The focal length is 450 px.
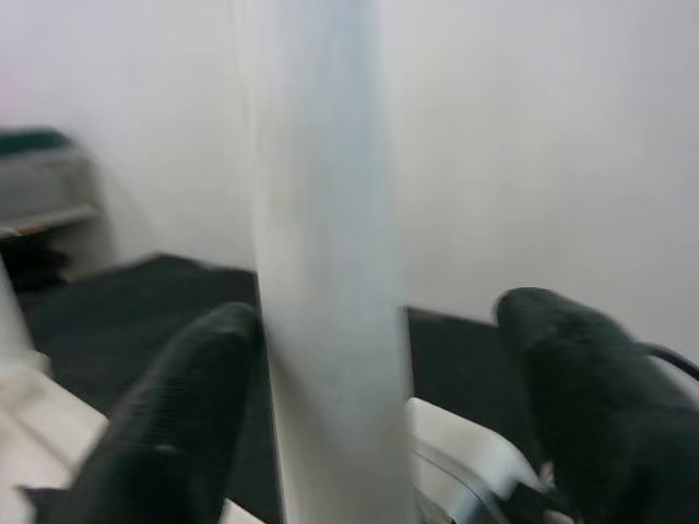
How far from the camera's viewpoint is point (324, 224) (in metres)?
0.083

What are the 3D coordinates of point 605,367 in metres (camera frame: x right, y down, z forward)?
(0.037, 0.015, 0.065)

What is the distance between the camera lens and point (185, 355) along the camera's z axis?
7.3 centimetres

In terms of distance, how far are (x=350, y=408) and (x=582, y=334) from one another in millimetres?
44

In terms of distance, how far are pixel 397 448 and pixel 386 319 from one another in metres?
0.026

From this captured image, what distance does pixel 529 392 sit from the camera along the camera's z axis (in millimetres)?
82

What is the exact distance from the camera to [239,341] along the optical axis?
0.078 m

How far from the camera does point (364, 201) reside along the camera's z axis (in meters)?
0.084

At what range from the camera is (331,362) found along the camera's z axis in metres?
0.087

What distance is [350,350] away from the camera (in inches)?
3.38

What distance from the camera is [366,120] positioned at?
8.3cm

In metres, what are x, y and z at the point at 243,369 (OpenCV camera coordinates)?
(-0.020, 0.019, 0.078)

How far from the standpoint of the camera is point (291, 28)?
0.079m

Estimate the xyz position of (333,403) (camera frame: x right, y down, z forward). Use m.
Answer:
(-0.004, 0.028, 0.088)

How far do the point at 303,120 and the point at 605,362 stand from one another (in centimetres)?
6.4

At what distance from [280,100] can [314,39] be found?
12 millimetres

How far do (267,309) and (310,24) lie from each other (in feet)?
0.180
